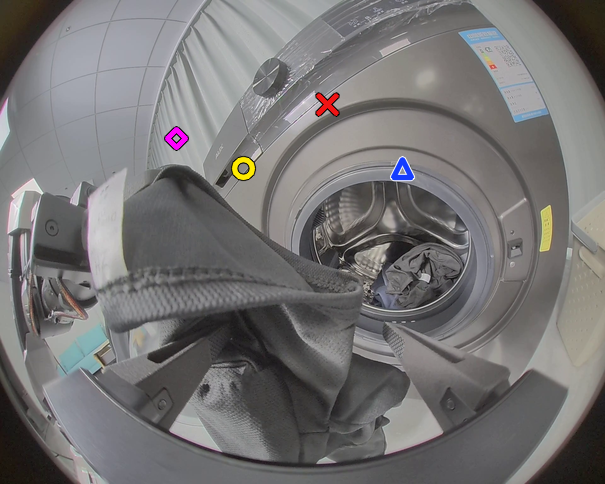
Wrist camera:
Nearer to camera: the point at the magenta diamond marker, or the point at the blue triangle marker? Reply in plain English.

Comparing how far the point at the magenta diamond marker and the point at the blue triangle marker are from the camera, the nearer is the point at the blue triangle marker.

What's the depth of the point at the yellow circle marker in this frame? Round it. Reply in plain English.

The distance from the camera to the point at the yellow circle marker is 28cm.

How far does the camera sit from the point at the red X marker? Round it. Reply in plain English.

In this image, the depth of the point at the red X marker is roughly 16cm.

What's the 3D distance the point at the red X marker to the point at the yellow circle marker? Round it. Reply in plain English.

Taking depth into account, the point at the red X marker and the point at the yellow circle marker are 19cm apart.

